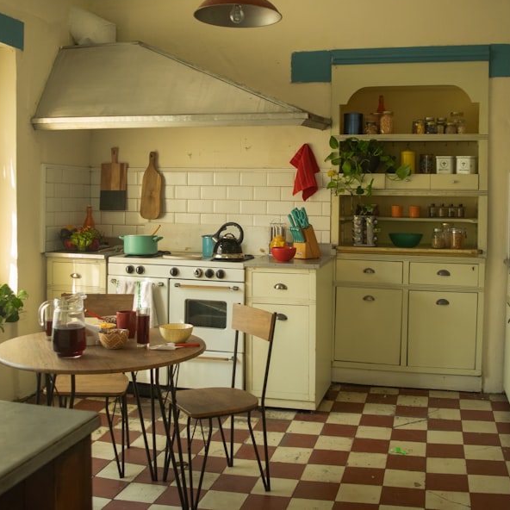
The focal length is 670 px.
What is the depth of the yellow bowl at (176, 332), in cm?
292.6
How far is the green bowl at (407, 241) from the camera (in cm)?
500.8
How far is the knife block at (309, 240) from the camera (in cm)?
473.4
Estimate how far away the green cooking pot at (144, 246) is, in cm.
482.0
